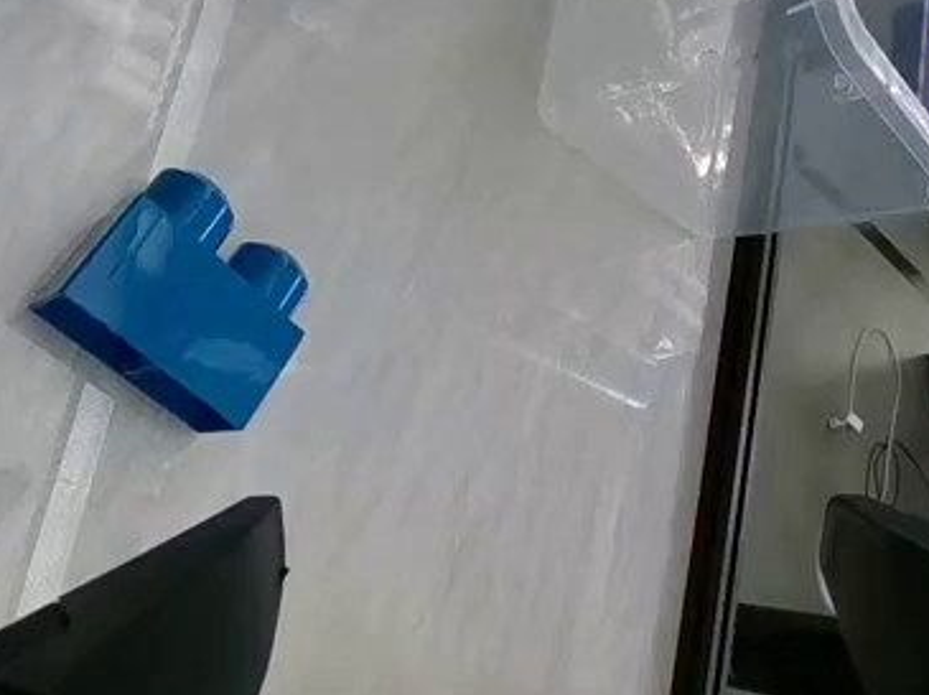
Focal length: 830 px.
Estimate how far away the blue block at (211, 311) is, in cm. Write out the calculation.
Actual size ≈ 6.5 cm
Edges: (98, 230), (286, 365)
Apparent size = √((286 − 98)² + (365 − 230)²) = 231 px
Depth = focal length × actual size / apparent size = 830 × 6.5 / 231 = 23.4 cm
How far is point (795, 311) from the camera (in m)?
2.233
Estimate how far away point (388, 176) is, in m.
0.325
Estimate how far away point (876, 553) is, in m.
0.093
